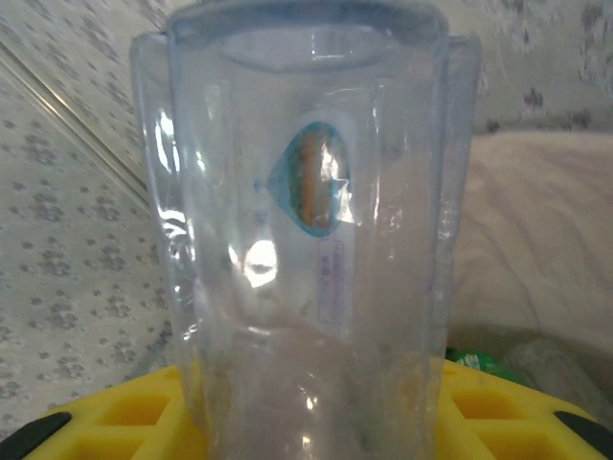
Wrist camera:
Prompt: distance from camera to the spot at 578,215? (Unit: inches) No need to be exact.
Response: It's roughly 8 in from the lens.

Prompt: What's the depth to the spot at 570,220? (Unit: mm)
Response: It's 210 mm away.

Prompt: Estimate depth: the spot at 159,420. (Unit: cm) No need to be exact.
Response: About 6 cm from the camera.

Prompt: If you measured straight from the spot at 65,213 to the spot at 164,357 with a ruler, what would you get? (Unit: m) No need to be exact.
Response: The distance is about 0.30 m.

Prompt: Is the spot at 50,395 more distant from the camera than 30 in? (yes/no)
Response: No.

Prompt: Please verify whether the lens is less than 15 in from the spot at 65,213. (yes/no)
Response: No.

